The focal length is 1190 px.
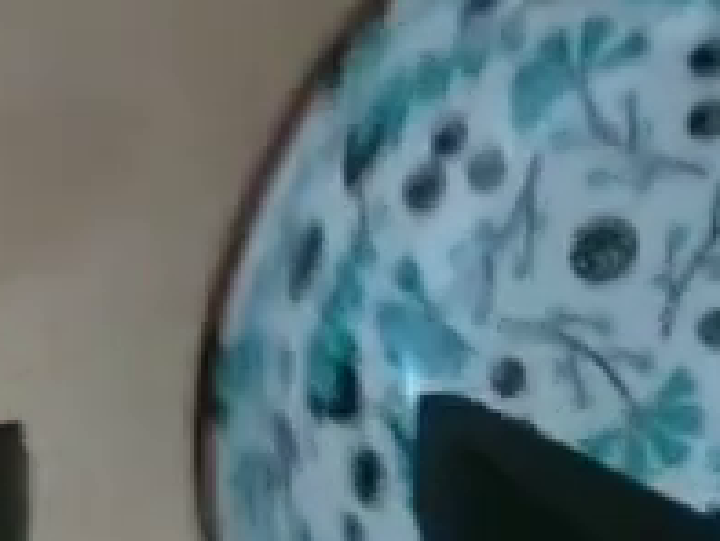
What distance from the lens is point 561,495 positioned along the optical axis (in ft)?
0.287

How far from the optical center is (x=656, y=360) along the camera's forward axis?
16.1 cm

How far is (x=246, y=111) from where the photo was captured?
161 millimetres

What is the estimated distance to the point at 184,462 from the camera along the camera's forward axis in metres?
0.177

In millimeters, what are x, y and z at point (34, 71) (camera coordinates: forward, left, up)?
(150, 42, 26)

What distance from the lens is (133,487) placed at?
0.575ft

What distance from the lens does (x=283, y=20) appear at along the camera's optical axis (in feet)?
0.517

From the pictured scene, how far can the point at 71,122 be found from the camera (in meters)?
0.154

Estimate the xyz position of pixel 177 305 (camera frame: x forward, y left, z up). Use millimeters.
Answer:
(167, 26, -5)

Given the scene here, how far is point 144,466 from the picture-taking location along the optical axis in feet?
0.573

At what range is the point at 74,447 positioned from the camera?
170 millimetres
